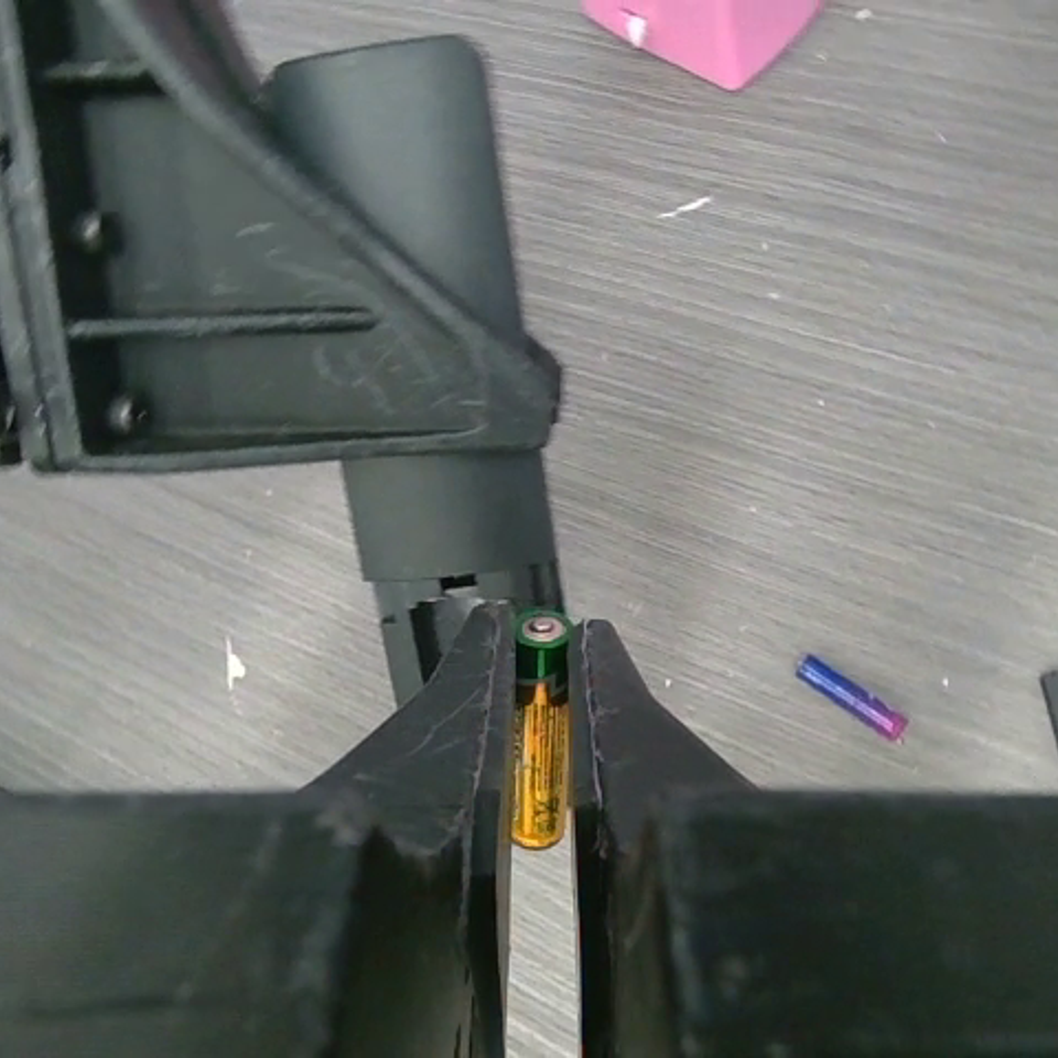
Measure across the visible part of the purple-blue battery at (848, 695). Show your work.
True size: about 4.4 cm
Opposite edges: (800, 662), (902, 732)
Size in the image = sqrt((902 - 800)^2 + (732 - 662)^2) = 124 px
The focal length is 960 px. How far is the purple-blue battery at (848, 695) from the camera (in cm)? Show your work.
Depth = focal length * true size / size in the image = 960 * 4.4 / 124 = 34.1 cm
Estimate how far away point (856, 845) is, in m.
0.033
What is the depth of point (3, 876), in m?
0.032
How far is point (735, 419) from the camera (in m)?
0.402
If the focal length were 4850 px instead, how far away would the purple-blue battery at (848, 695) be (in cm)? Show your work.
Depth = focal length * true size / size in the image = 4850 * 4.4 / 124 = 172.1 cm
